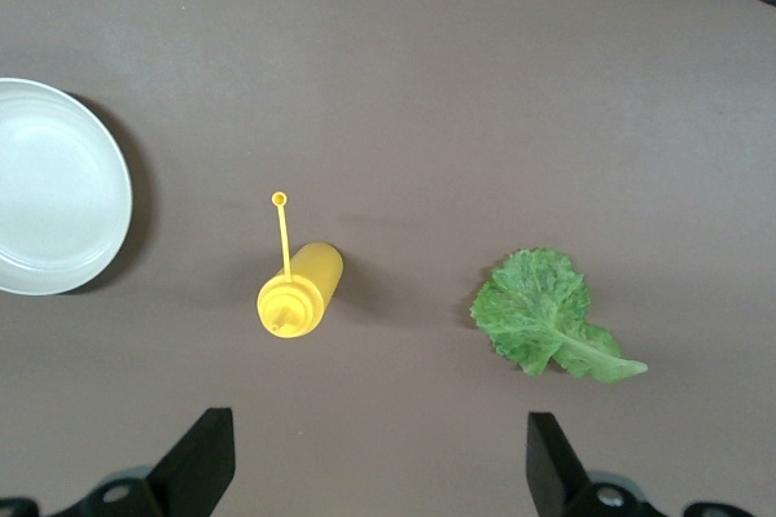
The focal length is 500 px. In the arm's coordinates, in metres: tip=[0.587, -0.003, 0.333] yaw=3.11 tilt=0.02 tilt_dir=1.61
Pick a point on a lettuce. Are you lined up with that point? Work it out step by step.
Lettuce: at (531, 309)
Where the gripper would land: (402, 255)
Gap right in the picture: about 0.123 m
Gap up in the picture: about -0.052 m
Picture right, in the arm's axes = (cos(yaw), sin(yaw)) = (cos(3.11), sin(3.11)) = (-1.000, 0.032)
Picture up, in the arm's axes = (-sin(yaw), cos(yaw)) = (-0.032, -1.000)
Move = gap right * picture right + gap up * picture up = 0.123 * (-1.000, 0.032) + (-0.052) * (-0.032, -1.000) = (-0.121, 0.056) m
Target = tip + move = (0.587, -0.003) + (-0.121, 0.056) = (0.466, 0.053) m
Length of the move = sqrt((-0.121)^2 + 0.056^2) = 0.133 m
Lined up (within 0.02 m)? 0.133 >= 0.02, so no
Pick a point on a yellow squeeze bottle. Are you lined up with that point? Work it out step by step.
Yellow squeeze bottle: at (294, 297)
Where the gripper would land: (402, 255)
Gap right in the picture: about -0.072 m
Gap up in the picture: about -0.004 m
Picture right, in the arm's axes = (cos(yaw), sin(yaw)) = (cos(3.11), sin(3.11)) = (-1.000, 0.032)
Picture up, in the arm's axes = (-sin(yaw), cos(yaw)) = (-0.032, -1.000)
Move = gap right * picture right + gap up * picture up = -0.072 * (-1.000, 0.032) + (-0.004) * (-0.032, -1.000) = (0.072, 0.002) m
Target = tip + move = (0.587, -0.003) + (0.072, 0.002) = (0.659, -0.001) m
Length of the move = sqrt(0.072^2 + 0.002^2) = 0.072 m
Lined up (within 0.02 m)? 0.072 >= 0.02, so no
